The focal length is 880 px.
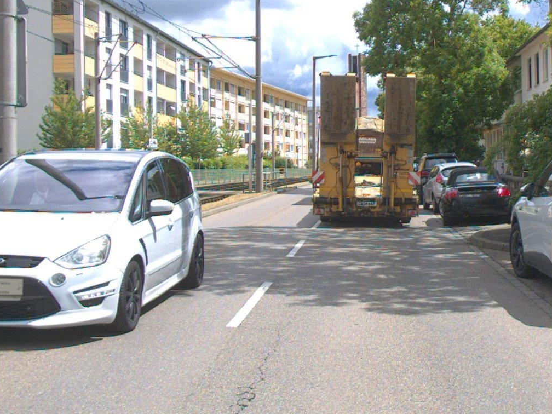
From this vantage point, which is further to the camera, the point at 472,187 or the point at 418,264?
the point at 472,187

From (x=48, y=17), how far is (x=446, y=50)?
1371 inches

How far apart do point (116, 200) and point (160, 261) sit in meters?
1.04

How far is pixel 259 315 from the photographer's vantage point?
29.6ft

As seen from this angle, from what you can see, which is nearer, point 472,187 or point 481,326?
point 481,326

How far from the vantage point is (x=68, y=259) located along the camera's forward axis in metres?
7.65

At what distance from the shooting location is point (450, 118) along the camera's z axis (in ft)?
149

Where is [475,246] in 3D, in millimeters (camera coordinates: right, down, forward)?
(3620, 701, 15898)

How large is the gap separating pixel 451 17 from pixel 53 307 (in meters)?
37.0

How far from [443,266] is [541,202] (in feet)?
9.36

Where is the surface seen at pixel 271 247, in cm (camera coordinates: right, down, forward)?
(-6, 69, 1597)

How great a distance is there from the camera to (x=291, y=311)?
9.21 meters

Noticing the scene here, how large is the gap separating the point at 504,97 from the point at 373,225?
1060 inches

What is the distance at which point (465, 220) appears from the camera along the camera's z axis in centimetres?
2232

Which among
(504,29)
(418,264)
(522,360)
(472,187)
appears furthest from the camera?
(504,29)

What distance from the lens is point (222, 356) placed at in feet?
23.4

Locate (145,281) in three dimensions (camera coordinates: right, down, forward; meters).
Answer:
(-1.21, 0.66, 8.55)

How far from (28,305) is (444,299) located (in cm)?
462

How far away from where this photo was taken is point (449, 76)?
4687cm

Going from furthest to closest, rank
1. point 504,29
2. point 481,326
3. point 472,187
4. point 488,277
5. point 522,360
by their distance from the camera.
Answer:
point 504,29
point 472,187
point 488,277
point 481,326
point 522,360

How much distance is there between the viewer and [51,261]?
7560 millimetres

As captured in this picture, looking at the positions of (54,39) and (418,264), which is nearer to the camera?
(418,264)

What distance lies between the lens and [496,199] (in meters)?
20.7
